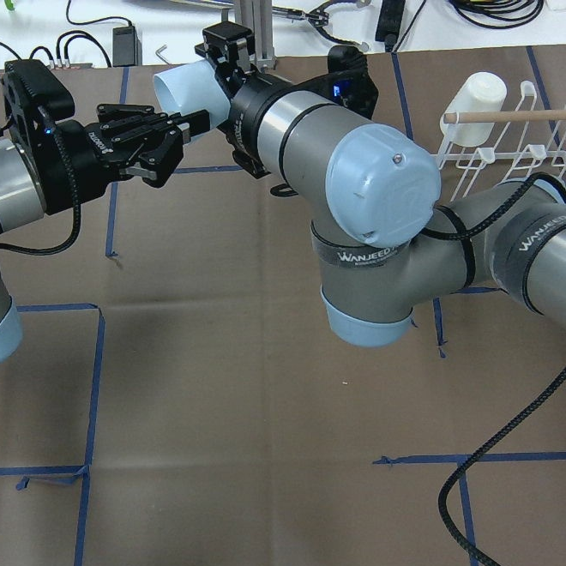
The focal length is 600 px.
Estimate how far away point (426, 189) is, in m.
0.412
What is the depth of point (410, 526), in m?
0.744
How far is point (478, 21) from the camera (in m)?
1.205
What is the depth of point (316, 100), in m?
0.473
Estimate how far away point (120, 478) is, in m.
0.789
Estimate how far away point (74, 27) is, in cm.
122.7
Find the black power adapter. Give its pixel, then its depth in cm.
(127, 47), 120.1 cm
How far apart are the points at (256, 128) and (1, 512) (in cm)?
59.6
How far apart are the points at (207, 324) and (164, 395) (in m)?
0.120
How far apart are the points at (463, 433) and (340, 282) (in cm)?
41.4
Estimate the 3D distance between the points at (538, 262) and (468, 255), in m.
0.065
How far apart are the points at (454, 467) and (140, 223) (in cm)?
58.3
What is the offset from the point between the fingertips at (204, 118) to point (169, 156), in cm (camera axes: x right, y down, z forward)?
-2.8, 5.3, -5.6
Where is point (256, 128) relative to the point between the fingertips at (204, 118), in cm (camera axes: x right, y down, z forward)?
5.3, 4.0, -9.9
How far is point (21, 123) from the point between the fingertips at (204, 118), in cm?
19.0
